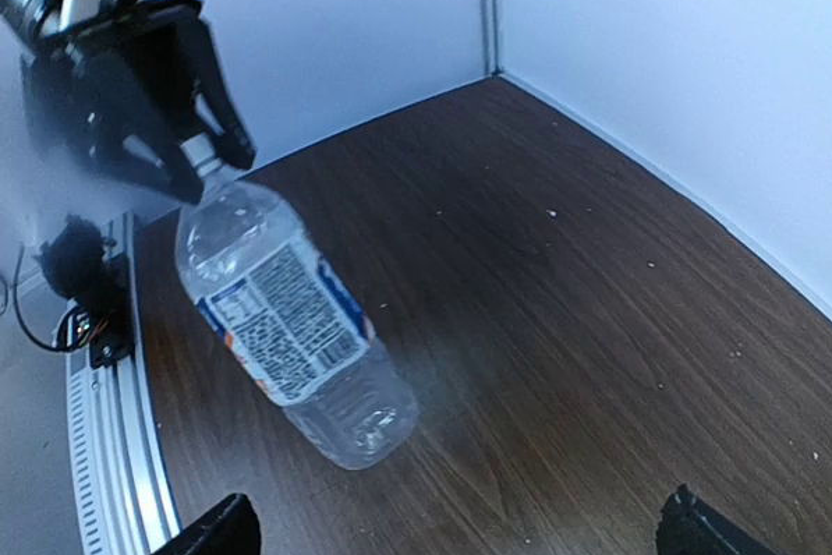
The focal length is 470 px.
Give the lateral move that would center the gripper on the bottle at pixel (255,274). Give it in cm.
I need to move sideways to line up with the bottle at pixel (255,274), and the move is 9.0 cm to the left.
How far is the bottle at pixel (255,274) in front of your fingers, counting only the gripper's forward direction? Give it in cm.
The along-axis distance from the fingertips to the bottle at pixel (255,274) works out to 12.1 cm.
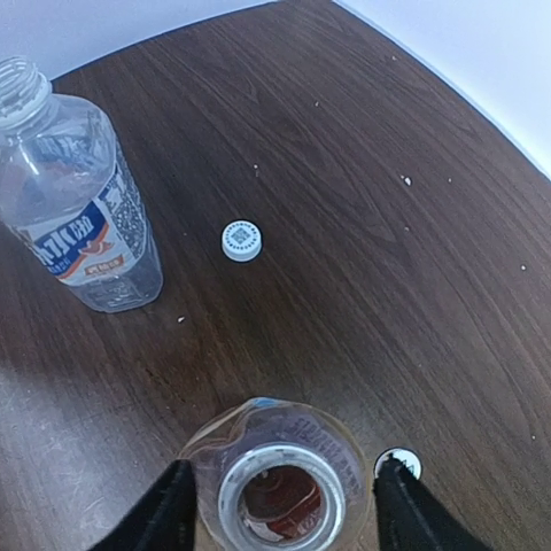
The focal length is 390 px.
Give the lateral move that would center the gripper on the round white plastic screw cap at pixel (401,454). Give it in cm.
I need to move sideways to line up with the round white plastic screw cap at pixel (401,454), and the move is 8.3 cm to the right.
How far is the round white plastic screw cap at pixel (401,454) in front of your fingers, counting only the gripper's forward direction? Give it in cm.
The along-axis distance from the fingertips to the round white plastic screw cap at pixel (401,454) works out to 11.1 cm.
